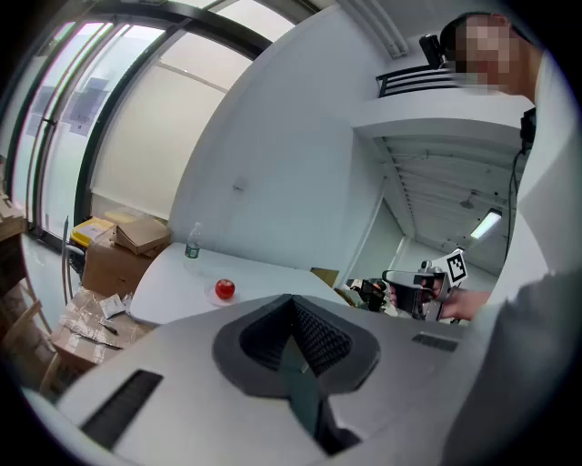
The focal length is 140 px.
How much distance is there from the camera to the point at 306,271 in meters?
1.19

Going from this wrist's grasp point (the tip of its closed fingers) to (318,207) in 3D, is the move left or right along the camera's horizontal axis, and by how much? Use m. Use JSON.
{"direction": "right", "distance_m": 0.259}

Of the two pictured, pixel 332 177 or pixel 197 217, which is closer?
pixel 197 217

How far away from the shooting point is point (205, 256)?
721mm

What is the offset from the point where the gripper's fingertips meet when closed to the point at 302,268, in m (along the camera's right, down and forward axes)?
(0.111, 0.339, 1.305)

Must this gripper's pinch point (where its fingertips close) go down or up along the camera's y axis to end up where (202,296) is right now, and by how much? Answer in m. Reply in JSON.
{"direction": "down", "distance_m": 0.194}

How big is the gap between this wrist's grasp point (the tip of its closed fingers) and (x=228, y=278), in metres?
0.64

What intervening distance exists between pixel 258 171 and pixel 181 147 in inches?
23.41

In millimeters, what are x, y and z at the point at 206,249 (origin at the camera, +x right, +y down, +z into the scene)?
(-582, 131, 856)

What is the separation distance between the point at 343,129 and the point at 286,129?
69.6cm

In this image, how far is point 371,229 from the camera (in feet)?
8.33

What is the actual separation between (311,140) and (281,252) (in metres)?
1.01

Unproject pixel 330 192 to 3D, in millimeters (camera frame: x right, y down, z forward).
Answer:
(398, -389, 1328)

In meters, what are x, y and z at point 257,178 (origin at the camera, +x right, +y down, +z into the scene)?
(-0.233, -0.366, 0.911)

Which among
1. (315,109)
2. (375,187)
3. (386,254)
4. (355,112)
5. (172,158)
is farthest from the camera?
(386,254)

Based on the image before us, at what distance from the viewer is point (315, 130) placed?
1.02 meters

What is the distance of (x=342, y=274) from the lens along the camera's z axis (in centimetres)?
196.2

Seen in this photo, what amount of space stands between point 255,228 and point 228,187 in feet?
1.17

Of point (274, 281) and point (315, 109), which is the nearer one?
point (274, 281)

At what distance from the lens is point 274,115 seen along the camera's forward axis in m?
0.81

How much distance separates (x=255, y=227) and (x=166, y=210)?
2.271 feet

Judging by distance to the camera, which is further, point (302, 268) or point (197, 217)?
point (302, 268)

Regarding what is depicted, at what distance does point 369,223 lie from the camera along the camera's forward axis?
1.97 meters

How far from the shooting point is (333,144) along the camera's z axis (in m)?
1.17

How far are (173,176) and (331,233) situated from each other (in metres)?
1.55

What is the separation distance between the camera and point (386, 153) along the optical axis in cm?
156.1

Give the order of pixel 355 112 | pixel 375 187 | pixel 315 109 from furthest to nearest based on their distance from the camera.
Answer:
1. pixel 375 187
2. pixel 355 112
3. pixel 315 109
